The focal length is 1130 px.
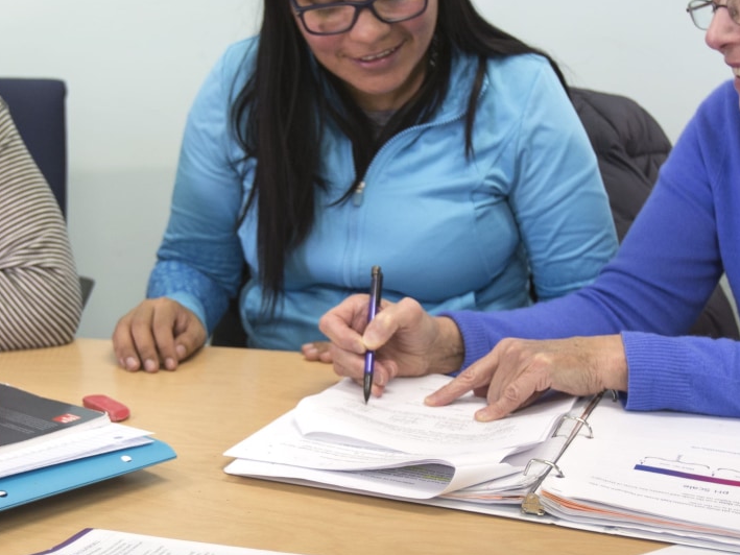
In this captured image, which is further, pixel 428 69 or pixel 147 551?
pixel 428 69

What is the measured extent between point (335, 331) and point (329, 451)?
0.22 metres

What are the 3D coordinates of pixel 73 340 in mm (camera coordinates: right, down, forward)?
(-397, 86, 1505)

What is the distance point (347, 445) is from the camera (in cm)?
101

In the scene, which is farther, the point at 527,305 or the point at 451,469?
the point at 527,305

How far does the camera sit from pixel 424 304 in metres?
1.66

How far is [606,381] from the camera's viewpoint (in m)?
1.11

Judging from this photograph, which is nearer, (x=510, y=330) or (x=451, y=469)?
(x=451, y=469)

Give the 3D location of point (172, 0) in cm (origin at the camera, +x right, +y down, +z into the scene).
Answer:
(-43, -60, 252)

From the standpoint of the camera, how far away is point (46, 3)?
255 cm

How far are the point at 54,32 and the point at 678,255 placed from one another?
5.42ft

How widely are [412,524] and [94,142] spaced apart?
1914 millimetres

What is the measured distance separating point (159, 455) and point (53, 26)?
1832 mm

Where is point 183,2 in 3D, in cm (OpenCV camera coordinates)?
(-41, -59, 252)

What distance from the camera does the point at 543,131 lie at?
5.28ft

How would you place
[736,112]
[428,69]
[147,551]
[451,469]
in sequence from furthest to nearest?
[428,69] → [736,112] → [451,469] → [147,551]

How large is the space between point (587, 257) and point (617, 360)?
1.72ft

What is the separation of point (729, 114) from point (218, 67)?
741 mm

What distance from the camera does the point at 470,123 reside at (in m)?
1.61

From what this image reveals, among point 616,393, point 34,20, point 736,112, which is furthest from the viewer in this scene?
point 34,20

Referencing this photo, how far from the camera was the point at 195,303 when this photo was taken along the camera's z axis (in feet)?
5.44

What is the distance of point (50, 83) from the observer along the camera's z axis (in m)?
1.95

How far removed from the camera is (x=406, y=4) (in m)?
1.51
